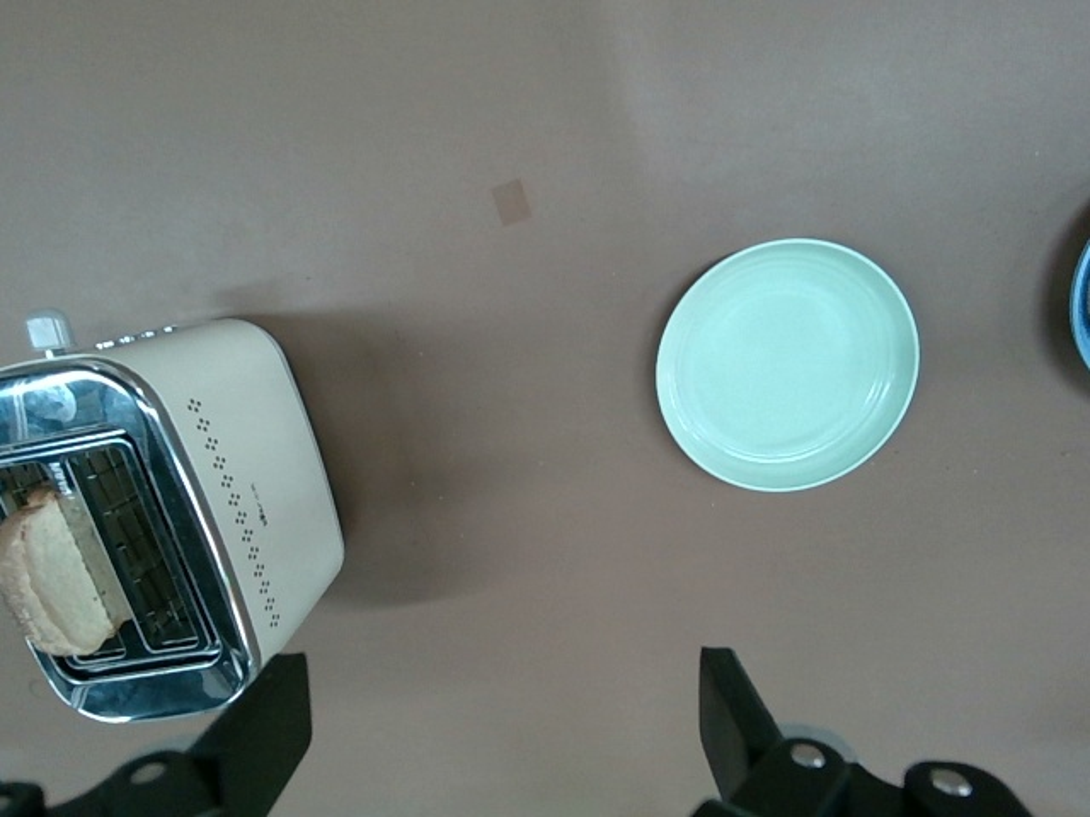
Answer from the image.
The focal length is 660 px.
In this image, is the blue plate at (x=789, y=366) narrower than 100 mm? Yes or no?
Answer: no
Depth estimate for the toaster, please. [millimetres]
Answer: 391
